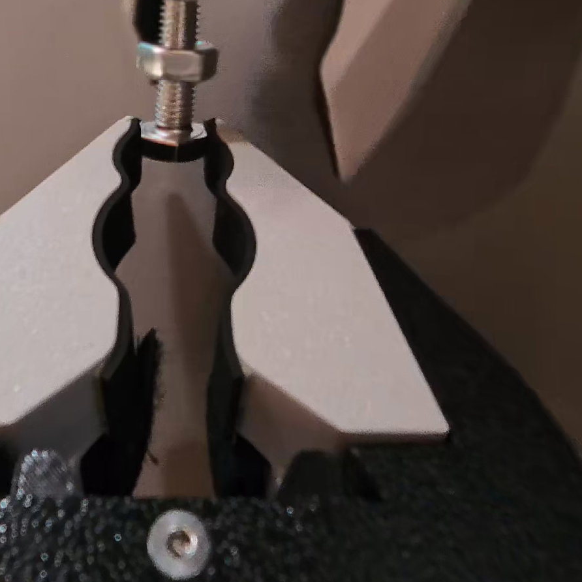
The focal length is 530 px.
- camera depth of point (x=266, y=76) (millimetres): 143
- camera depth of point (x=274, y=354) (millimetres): 77
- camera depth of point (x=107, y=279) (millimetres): 81
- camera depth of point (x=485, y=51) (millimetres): 125
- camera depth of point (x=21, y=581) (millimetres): 50
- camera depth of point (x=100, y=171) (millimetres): 101
